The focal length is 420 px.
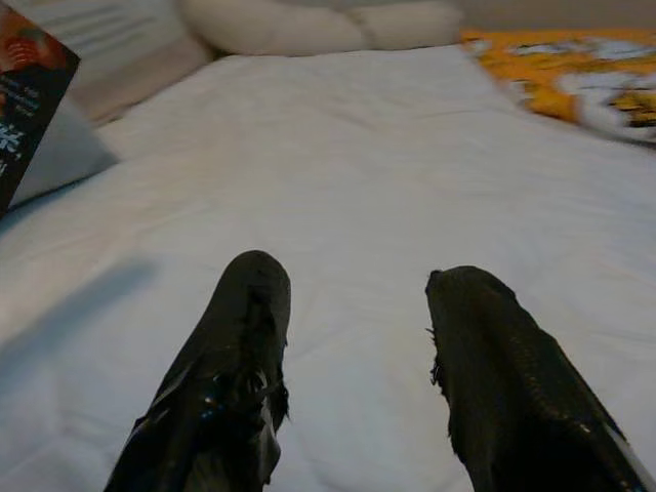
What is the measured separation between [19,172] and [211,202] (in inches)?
9.39

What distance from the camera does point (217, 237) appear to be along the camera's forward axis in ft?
1.42

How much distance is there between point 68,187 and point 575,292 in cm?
60.0

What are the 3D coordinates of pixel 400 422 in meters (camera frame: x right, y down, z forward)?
(0.048, 0.117, 0.272)

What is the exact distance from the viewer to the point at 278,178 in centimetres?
53.8

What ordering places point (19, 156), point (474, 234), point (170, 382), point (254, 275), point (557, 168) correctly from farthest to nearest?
point (557, 168) > point (474, 234) > point (19, 156) > point (254, 275) > point (170, 382)

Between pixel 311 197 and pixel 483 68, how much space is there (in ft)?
2.16

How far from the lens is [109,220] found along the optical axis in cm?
46.9

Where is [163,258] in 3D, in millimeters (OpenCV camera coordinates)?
(-161, 13, 406)

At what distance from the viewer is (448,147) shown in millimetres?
593

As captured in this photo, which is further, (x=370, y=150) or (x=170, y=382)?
(x=370, y=150)

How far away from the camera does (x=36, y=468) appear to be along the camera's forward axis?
27.5 centimetres

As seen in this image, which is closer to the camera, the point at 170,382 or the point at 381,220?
the point at 170,382

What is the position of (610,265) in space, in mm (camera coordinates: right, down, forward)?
(254, 18, 368)

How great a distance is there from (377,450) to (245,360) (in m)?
0.23

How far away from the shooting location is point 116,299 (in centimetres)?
36.0

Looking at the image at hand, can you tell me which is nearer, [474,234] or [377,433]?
[377,433]

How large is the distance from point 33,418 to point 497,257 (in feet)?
1.29

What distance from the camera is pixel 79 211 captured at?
48.9cm

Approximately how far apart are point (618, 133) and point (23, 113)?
2.212 ft

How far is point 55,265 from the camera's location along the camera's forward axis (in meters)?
0.40

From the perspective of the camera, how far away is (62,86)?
268 mm

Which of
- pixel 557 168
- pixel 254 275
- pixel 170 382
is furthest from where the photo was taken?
pixel 557 168
